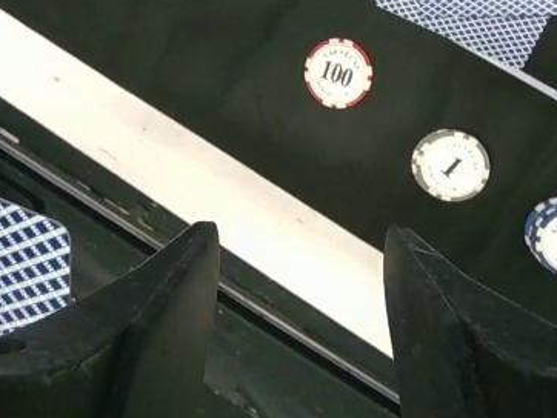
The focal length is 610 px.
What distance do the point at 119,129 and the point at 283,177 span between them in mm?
120

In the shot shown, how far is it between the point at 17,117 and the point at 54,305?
36.4 cm

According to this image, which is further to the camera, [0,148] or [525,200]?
[0,148]

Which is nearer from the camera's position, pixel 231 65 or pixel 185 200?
pixel 231 65

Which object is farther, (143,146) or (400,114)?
(143,146)

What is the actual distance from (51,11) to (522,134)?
12.12 inches

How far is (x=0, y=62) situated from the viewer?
0.43 metres

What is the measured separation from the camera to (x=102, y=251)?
17.48 inches

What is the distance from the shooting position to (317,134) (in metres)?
0.36

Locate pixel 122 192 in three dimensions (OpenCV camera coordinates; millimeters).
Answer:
(-107, -12, 425)

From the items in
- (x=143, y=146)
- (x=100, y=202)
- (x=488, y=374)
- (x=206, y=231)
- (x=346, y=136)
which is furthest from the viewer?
(x=100, y=202)

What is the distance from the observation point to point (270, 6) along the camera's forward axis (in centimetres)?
34.5

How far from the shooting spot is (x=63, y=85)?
0.41 meters

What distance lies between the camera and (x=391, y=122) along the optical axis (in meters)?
0.34

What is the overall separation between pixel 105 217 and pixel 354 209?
0.18m

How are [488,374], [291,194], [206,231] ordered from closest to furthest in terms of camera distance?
[488,374], [206,231], [291,194]

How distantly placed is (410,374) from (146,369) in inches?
2.02

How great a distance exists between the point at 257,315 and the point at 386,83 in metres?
0.18

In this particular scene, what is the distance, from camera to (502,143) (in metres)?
0.32

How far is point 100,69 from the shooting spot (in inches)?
15.74

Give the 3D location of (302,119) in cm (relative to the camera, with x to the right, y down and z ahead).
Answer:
(1.4, -5.4, 36.0)

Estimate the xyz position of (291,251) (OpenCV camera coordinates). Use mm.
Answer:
(9, 26, 390)

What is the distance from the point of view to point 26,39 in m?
0.41
